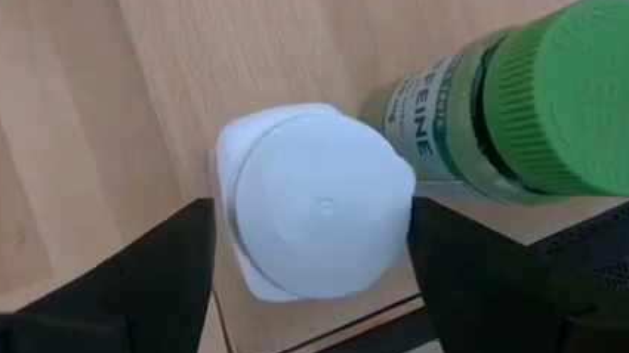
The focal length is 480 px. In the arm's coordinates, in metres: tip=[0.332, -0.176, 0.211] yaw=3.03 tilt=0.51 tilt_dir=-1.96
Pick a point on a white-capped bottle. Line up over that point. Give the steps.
White-capped bottle: pixel (314, 206)
Going straight down, the gripper lands at: (311, 215)
Offset right in the picture ≈ -0.001 m
Offset up in the picture ≈ 0.003 m
Picture right, in the arm's axes = (cos(yaw), sin(yaw)) = (cos(3.03), sin(3.03)) = (-0.994, 0.111)
Picture up, in the arm's axes = (-sin(yaw), cos(yaw)) = (-0.111, -0.994)
Move = offset right × picture right + offset up × picture up = -0.001 × (-0.994, 0.111) + 0.003 × (-0.111, -0.994) = (0.001, -0.003) m
Target = tip + move = (0.332, -0.176) + (0.001, -0.003) = (0.333, -0.179) m
Distance to move = √(0.001² + (-0.003)²) = 0.003 m
Lined up to begin with (within 0.02 m)? 0.003 < 0.02, so yes
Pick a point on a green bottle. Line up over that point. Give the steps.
Green bottle: pixel (543, 101)
Going straight down, the gripper lands at: (311, 215)
Offset right in the picture ≈ 0.047 m
Offset up in the picture ≈ 0.025 m
Picture right, in the arm's axes = (cos(yaw), sin(yaw)) = (cos(3.03), sin(3.03)) = (-0.994, 0.111)
Picture up, in the arm's axes = (-sin(yaw), cos(yaw)) = (-0.111, -0.994)
Move = offset right × picture right + offset up × picture up = 0.047 × (-0.994, 0.111) + 0.025 × (-0.111, -0.994) = (-0.049, -0.020) m
Target = tip + move = (0.332, -0.176) + (-0.049, -0.020) = (0.283, -0.196) m
Distance to move = √((-0.049)² + (-0.020)²) = 0.053 m
Lined up to begin with (within 0.02 m)? 0.053 ≥ 0.02, so no
